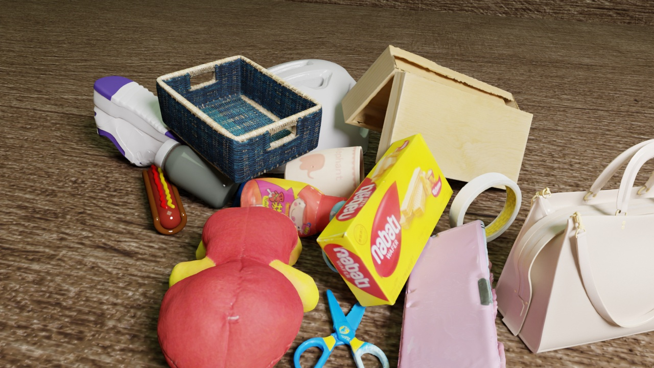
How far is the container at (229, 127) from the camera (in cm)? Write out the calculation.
Opposite edges: (160, 112), (322, 112)
Physical span ≈ 21.8 cm
Span in pixels = 322 − 160 = 162 px
Focal length ≈ 470 px
Distance = focal length × physical span ÷ span in pixels = 470 × 21.8 ÷ 162 = 63.2 cm
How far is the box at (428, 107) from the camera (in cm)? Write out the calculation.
Opposite edges: (346, 94), (523, 160)
Physical span ≈ 27.5 cm
Span in pixels = √((523 − 346)² + (160 − 94)²) = 189 px
Distance = focal length × physical span ÷ span in pixels = 470 × 27.5 ÷ 189 = 68.4 cm
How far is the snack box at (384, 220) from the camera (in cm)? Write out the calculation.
Opposite edges: (438, 165), (345, 283)
Physical span ≈ 16.5 cm
Span in pixels = √((438 − 345)² + (283 − 165)²) = 150 px
Distance = focal length × physical span ÷ span in pixels = 470 × 16.5 ÷ 150 = 51.7 cm
